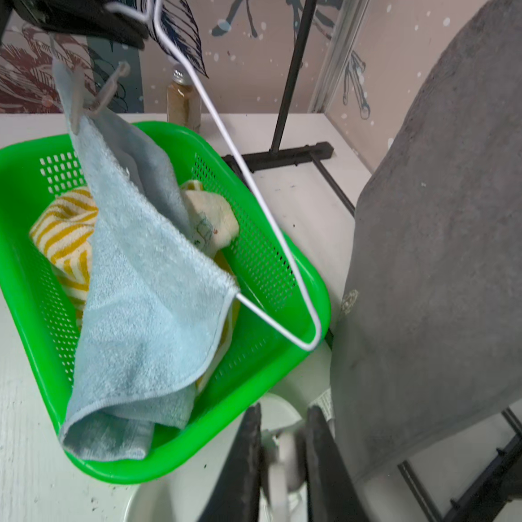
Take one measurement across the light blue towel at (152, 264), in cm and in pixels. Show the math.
True span ≈ 30.8 cm
Edges: (145, 456), (157, 145)
Span in pixels = √((157 - 145)² + (456 - 145)²) = 311 px
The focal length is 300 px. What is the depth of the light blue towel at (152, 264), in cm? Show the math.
Depth = focal length × true span / span in pixels = 300 × 30.8 / 311 = 29.7 cm
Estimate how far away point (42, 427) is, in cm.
28.9
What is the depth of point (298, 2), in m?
0.652
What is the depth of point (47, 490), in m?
0.265
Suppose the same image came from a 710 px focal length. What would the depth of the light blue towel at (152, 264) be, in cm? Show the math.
Depth = focal length × true span / span in pixels = 710 × 30.8 / 311 = 70.3 cm
